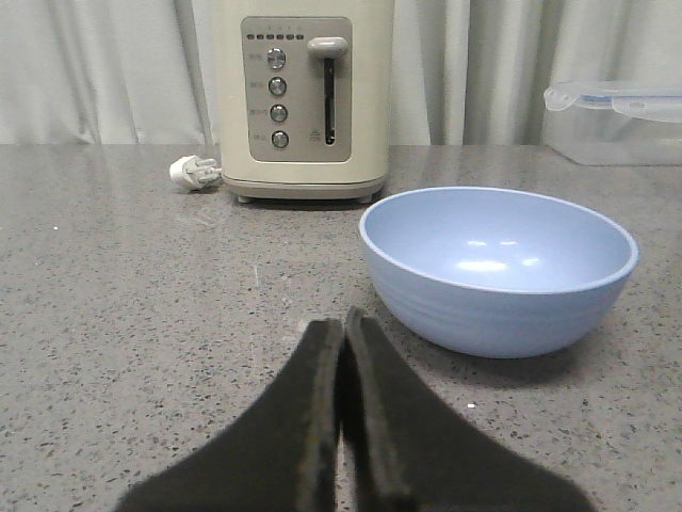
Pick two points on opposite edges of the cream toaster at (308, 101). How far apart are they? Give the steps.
True size ≈ 13.7 cm
Edge pixels: (217, 101), (387, 101)
Size in pixels = 387 - 217 = 170 px
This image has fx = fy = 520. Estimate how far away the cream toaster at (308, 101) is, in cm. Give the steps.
Distance = focal length × true size / size in pixels = 520 × 13.7 / 170 = 41.9 cm
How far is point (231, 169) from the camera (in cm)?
44.1
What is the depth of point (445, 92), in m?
0.663
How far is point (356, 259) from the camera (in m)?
0.364
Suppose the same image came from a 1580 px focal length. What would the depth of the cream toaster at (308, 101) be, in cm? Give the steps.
Distance = focal length × true size / size in pixels = 1580 × 13.7 / 170 = 127.3 cm
